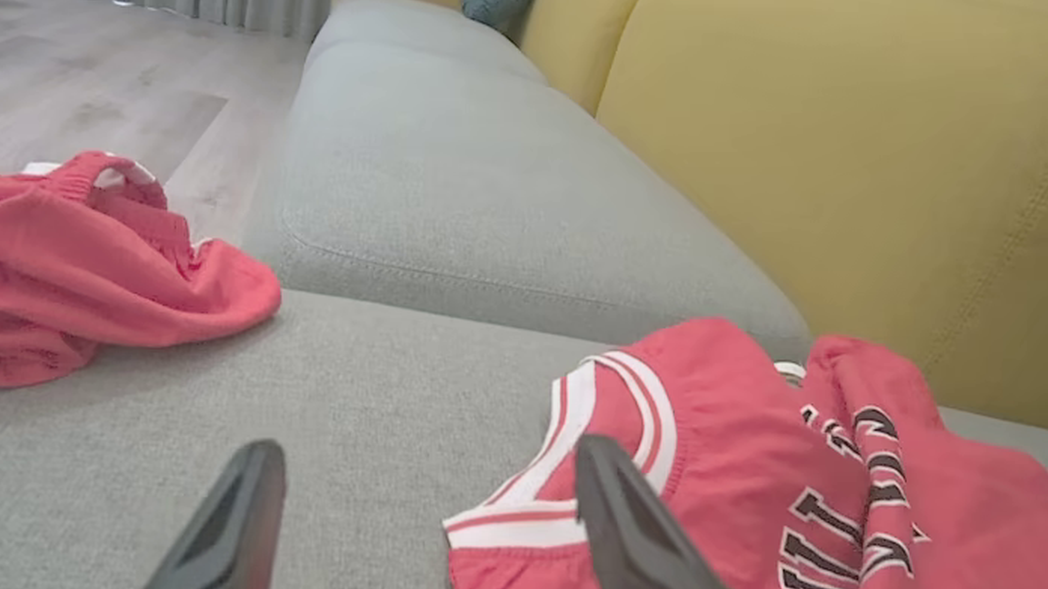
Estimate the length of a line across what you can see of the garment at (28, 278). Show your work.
True span ≈ 8.4 cm
Edge pixels: (2, 176), (53, 377)
Span in pixels = sqrt((53 - 2)^2 + (377 - 176)^2) = 207 px
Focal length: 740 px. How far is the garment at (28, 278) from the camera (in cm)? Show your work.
Distance from the camera = focal length * true span / span in pixels = 740 * 8.4 / 207 = 30.0 cm
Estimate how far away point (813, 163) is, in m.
0.831
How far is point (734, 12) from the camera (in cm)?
108.1
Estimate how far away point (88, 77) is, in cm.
212.4
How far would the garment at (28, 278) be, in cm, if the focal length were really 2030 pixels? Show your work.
Distance from the camera = focal length * true span / span in pixels = 2030 * 8.4 / 207 = 82.4 cm
